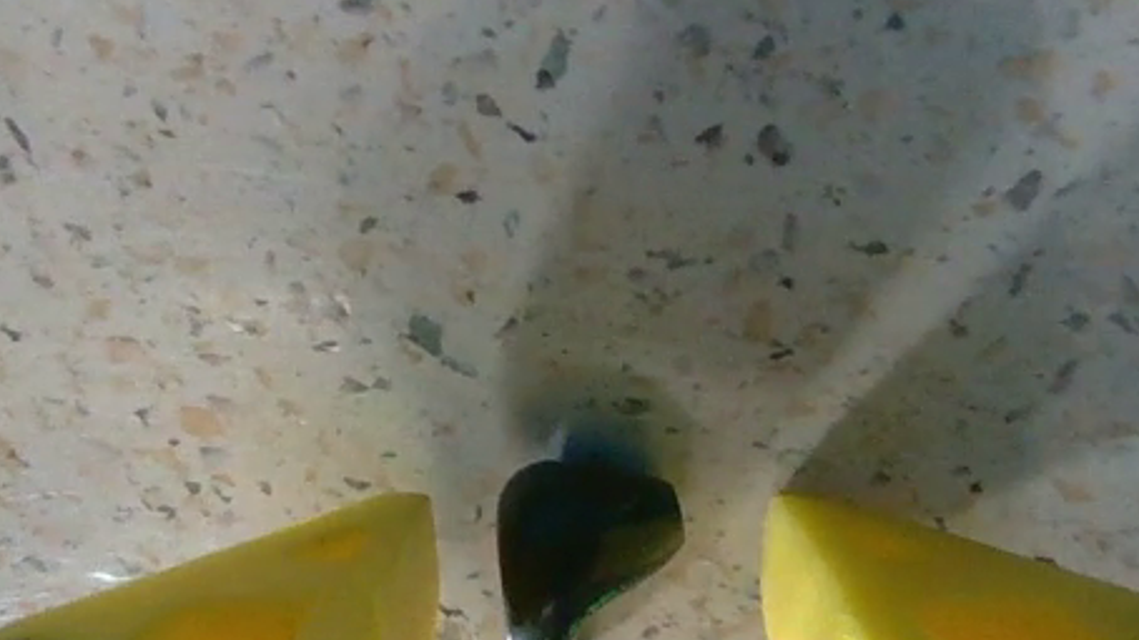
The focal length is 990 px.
Report the depth value at the tiny black earbud located at (578,545). [inches]
3.3 inches
Give your best guess for how wide the tiny black earbud located at (578,545) is. [inches]
0.7 inches
